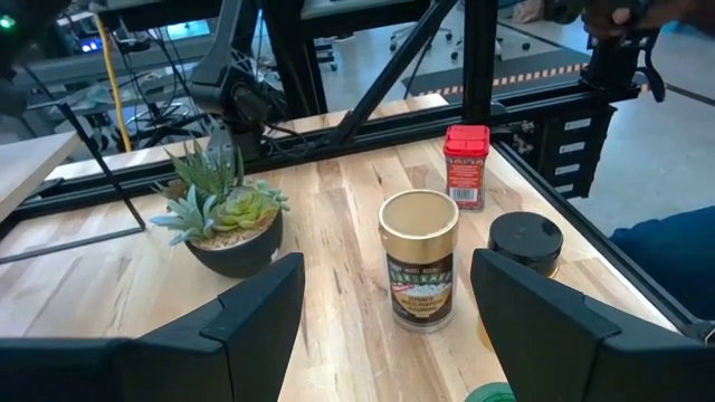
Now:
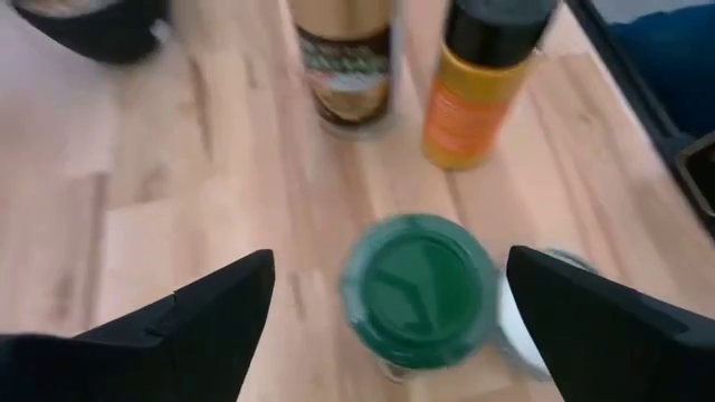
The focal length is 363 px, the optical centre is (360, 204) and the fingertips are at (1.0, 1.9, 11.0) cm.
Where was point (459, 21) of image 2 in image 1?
[499, 253]
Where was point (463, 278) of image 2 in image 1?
out of view
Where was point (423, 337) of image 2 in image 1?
out of view
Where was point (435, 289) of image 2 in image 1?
out of view
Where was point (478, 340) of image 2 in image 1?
out of view
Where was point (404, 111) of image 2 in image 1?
[461, 308]
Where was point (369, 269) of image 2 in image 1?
out of view
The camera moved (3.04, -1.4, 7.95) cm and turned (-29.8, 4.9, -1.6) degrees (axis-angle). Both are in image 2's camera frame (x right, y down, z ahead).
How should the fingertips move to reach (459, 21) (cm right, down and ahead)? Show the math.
Match in image 1: (499, 253)
Lens distortion: small
Corrected for the turn = (499, 253) rotated by (29.8, -4.9, 1.6) degrees = (473, 62)
Parallax in y = 62 - 21 = 41 px
Pixels from centre = 62 - 204 = -142 px
Depth = (focal length * move down - pixels from centre * move ahead) / parallax = (363 * (-1.4) - (-142) * 7.95) / 41 = (-508.2 - (-1128.9)) / 41 = 620.7 / 41 = 15.1 cm
Right of the camera = (x - centre x) * depth / focal length = (459 - 360) * 15.1 / 363 = 4.1 cm
Down from the camera = (y - centre y) * depth / focal length = (21 - 204) * 15.1 / 363 = -7.6 cm
From the fingertips = (right, down, depth) - fingertips = (4.1, -7.6, 15.1) - (1.0, 1.9, 11.0) = (3.1, -9.5, 4.1) cm
Between the fingers? no
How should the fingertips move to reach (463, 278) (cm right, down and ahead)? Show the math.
Match in image 1: out of view, so can't triangulate
Depth ~ 10.3 cm
Right of the camera = (x - centre x) * depth / focal length = (463 - 360) * 10.3 / 363 = 2.9 cm
Down from the camera = (y - centre y) * depth / focal length = (278 - 204) * 10.3 / 363 = 2.1 cm
From the fingertips = (right, down, depth) - fingertips = (2.9, 2.1, 10.3) - (1.0, 1.9, 11.0) = (1.9, 0.2, -0.7) cm
Between the fingers? yes
